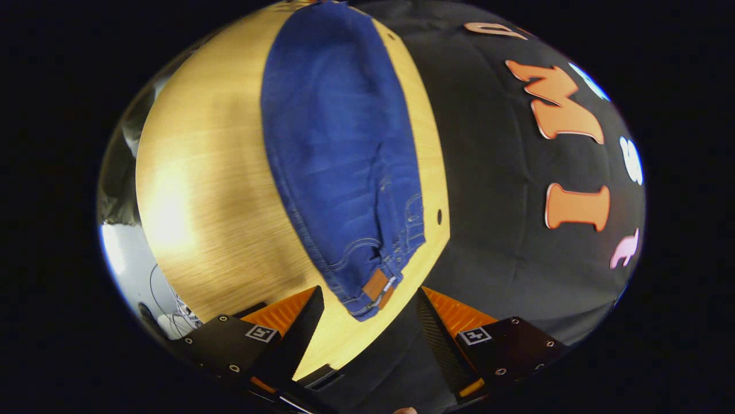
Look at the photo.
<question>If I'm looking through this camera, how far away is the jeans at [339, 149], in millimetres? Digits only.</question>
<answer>189</answer>
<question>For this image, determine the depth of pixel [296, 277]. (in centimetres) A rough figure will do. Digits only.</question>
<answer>16</answer>
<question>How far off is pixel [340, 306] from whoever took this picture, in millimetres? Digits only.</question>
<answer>203</answer>
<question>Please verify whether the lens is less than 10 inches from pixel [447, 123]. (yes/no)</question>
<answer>No</answer>
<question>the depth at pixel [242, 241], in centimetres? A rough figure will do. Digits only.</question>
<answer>12</answer>
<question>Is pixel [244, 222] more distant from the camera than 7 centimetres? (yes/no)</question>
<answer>Yes</answer>
